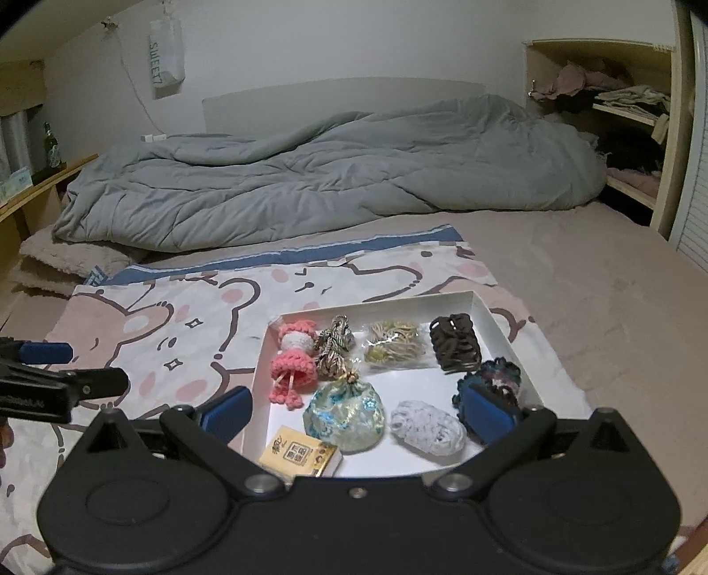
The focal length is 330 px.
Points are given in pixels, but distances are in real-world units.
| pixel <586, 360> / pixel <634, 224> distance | 70.3cm |
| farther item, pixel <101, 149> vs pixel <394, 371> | Pixel <101, 149> |
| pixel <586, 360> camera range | 42.4cm |
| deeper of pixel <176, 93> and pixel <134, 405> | Pixel <176, 93> |
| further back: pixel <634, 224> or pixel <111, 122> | Pixel <111, 122> |
